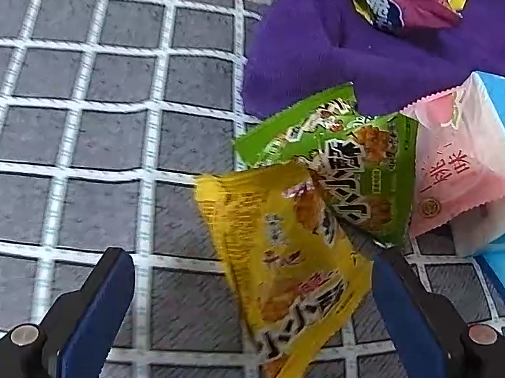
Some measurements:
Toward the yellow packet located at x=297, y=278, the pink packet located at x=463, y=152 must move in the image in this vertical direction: down.
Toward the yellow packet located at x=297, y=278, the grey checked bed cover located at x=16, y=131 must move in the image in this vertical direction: down.
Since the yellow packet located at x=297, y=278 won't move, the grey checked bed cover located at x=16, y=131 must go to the right in the image to meet it.
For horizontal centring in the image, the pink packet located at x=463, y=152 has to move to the left.
